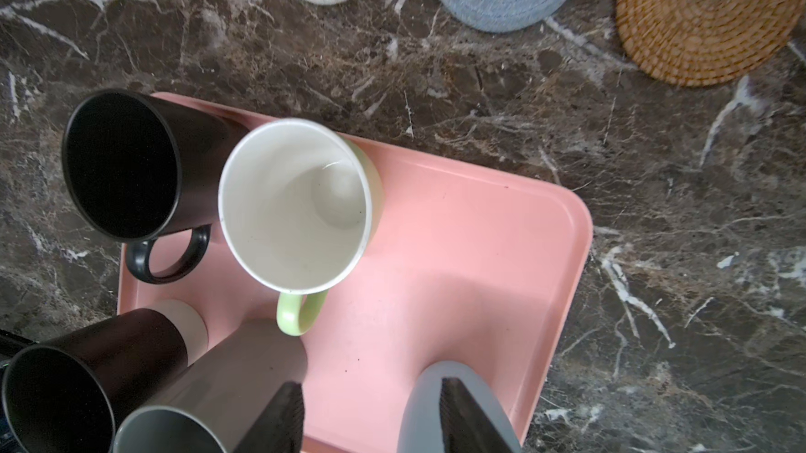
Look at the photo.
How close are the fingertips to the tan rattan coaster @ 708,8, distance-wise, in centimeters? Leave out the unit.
30.0
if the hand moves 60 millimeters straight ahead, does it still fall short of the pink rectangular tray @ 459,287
Yes.
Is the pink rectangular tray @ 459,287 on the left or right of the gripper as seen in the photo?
right
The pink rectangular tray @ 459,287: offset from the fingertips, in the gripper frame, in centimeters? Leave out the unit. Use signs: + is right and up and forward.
[7.0, -6.8, 13.9]
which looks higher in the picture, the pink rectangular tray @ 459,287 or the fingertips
The pink rectangular tray @ 459,287.
